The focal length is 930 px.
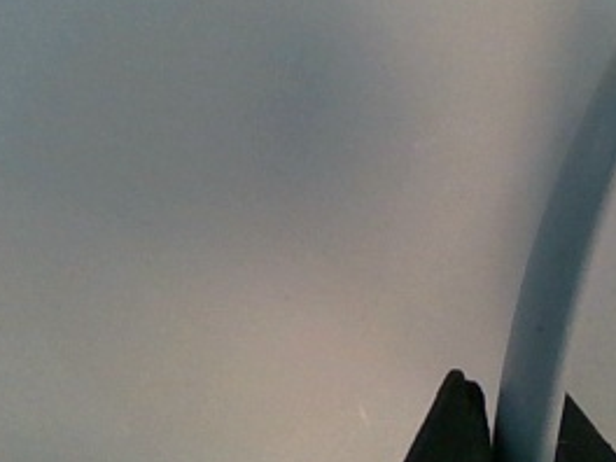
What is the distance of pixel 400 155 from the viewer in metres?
0.465

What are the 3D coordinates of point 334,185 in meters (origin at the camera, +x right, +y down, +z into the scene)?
(0.014, -0.022, 0.445)

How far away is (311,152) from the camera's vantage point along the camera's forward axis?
44.2cm

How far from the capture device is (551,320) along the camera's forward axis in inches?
3.35

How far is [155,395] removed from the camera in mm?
393

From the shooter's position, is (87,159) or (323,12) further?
(323,12)

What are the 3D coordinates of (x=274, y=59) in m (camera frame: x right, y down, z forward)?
(-0.015, -0.080, 0.437)

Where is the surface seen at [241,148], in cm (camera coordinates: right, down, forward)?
(-2.9, -3.7, 42.4)

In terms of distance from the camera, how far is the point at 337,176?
44.6cm

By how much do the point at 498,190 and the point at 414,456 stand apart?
424mm

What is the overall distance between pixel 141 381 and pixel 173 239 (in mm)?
60

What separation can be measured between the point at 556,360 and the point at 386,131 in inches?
15.10

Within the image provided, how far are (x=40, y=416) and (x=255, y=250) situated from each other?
11.2 cm

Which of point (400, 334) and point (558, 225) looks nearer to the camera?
point (558, 225)

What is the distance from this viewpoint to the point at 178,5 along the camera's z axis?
0.417 m

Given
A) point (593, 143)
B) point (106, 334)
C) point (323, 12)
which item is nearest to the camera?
point (593, 143)

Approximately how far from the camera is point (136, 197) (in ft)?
1.306

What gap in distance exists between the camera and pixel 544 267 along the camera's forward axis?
0.286ft

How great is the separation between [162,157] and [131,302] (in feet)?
0.205

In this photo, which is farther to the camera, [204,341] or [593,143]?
[204,341]

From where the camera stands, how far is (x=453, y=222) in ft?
1.563

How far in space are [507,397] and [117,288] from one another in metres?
0.316

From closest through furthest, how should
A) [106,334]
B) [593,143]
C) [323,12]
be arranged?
[593,143] < [106,334] < [323,12]
